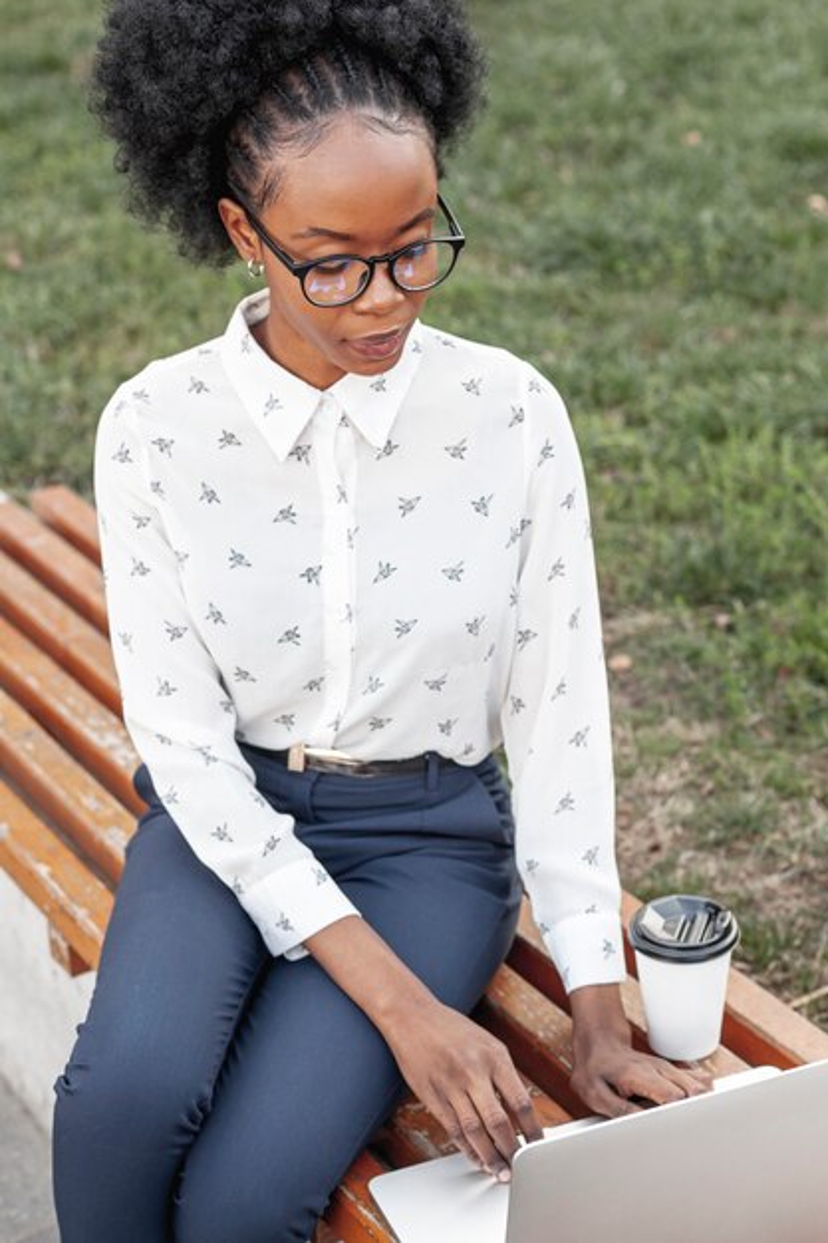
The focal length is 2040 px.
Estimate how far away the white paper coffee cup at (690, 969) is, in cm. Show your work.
Opposite edges: (691, 895), (663, 1058)
Physical size ≈ 18.7 cm
Apparent size = √((691 - 663)² + (1058 - 895)²) = 165 px
Depth = focal length × physical size / apparent size = 2040 × 18.7 / 165 = 231.2 cm
